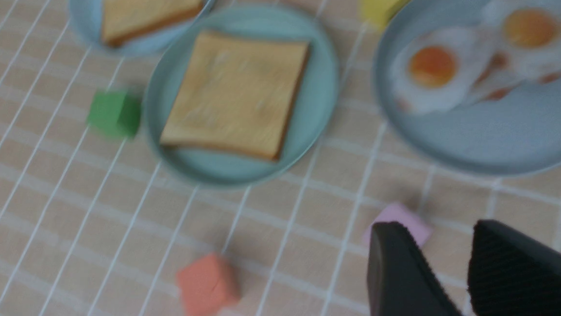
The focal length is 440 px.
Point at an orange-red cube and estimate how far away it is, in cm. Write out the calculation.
Location: (206, 281)
Endpoints: (180, 296), (234, 275)
Size in the image = √((234 - 180)² + (296 - 275)²) = 58 px
True size ≈ 4.5 cm
Distance = focal length × true size / size in the image = 440 × 4.5 / 58 = 34.1 cm
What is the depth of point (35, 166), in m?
0.463
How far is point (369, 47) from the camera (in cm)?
41.5
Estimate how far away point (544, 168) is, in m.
0.322
